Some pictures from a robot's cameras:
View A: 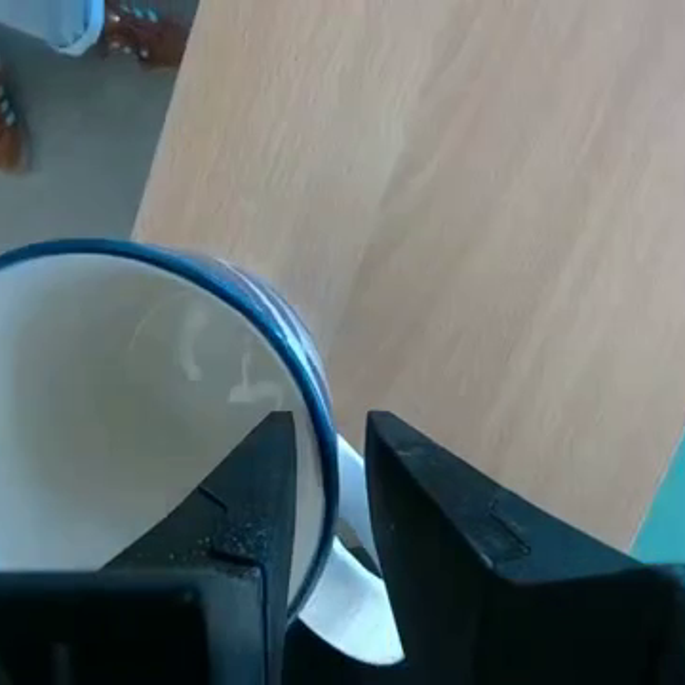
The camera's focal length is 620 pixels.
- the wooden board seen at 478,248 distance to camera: 204 millimeters
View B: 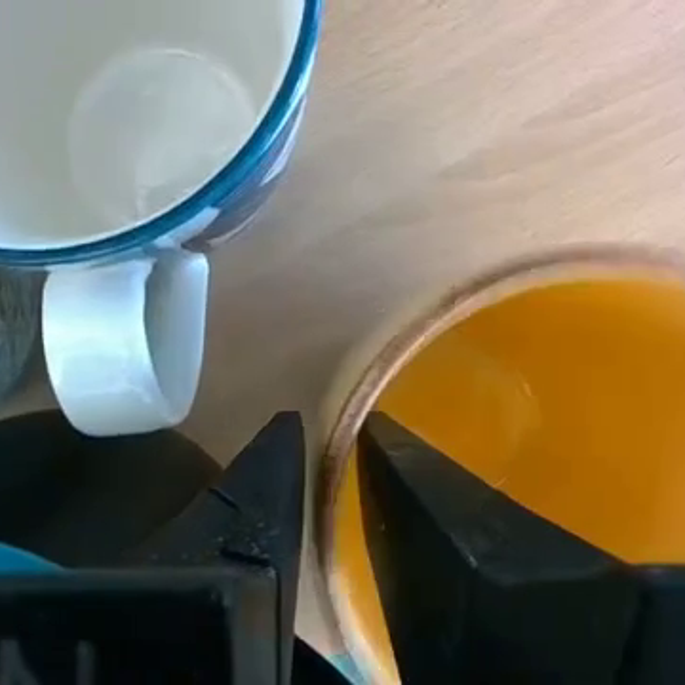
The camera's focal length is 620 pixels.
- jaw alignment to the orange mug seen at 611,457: Right by 69 millimeters / down by 23 millimeters
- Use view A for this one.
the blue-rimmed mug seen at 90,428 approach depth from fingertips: 31 millimeters
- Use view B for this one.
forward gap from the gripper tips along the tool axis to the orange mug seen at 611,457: 35 millimeters
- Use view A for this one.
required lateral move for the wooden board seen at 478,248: Right
